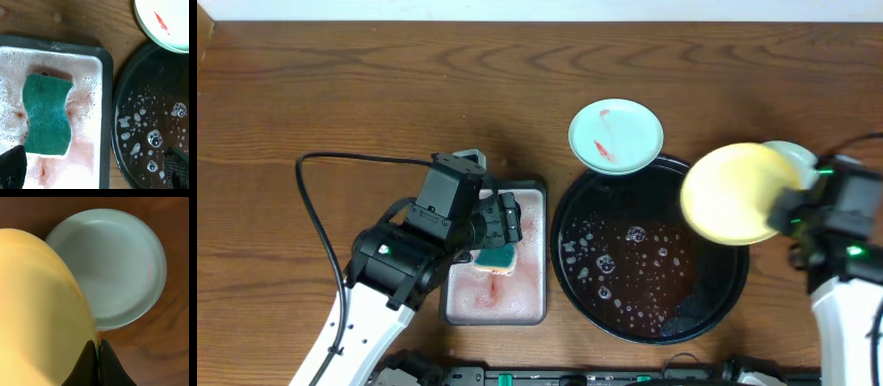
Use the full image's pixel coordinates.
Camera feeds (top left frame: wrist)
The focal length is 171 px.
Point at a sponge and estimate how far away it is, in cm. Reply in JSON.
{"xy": [47, 115], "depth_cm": 25.1}
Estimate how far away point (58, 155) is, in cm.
26.1
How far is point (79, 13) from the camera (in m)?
0.299
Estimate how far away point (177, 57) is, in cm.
35.6
